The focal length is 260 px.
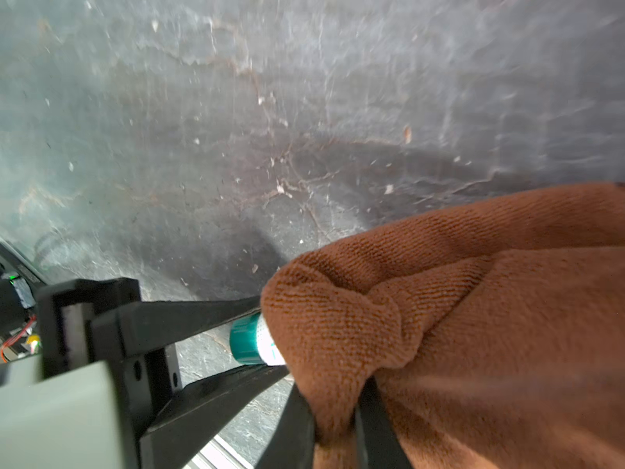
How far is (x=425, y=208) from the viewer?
12.1 cm

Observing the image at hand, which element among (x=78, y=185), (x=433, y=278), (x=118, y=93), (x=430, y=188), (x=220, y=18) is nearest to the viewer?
(x=433, y=278)

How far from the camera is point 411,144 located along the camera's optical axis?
0.389 feet

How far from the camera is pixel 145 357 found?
13.5 cm

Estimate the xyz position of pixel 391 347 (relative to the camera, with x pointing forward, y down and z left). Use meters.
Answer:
(0.078, 0.031, -0.024)

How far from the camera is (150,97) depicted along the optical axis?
0.646 feet

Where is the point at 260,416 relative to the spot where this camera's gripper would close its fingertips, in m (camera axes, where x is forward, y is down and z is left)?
(0.109, 0.079, 0.046)

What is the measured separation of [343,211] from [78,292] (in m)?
0.13

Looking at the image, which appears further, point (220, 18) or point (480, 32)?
point (220, 18)

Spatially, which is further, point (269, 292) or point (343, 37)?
point (343, 37)

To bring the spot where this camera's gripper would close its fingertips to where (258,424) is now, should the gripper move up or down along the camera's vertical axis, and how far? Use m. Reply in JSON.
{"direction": "down", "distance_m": 0.087}

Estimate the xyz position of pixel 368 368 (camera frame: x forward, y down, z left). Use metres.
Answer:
(0.073, 0.035, -0.016)

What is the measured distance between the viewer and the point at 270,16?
141 millimetres

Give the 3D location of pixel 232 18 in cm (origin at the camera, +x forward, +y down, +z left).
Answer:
(15.2, -11.6, 4.5)

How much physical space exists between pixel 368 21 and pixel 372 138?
0.05 meters

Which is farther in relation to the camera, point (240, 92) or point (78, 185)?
point (78, 185)

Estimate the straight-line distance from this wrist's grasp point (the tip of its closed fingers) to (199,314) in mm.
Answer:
77

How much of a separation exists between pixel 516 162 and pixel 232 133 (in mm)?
152

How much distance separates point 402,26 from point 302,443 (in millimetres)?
148

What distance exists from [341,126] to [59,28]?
0.895 ft

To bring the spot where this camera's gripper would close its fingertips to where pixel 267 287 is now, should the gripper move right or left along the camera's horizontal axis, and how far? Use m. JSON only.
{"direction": "left", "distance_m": 0.022}

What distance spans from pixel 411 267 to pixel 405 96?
0.243 feet

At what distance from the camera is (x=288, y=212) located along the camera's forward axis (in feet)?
0.52

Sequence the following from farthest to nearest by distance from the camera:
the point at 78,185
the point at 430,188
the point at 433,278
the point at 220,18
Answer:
the point at 78,185 > the point at 220,18 > the point at 430,188 > the point at 433,278

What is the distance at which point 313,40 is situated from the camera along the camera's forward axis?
0.13m

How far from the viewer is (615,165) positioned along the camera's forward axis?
0.09 meters

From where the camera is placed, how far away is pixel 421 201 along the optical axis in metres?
0.12
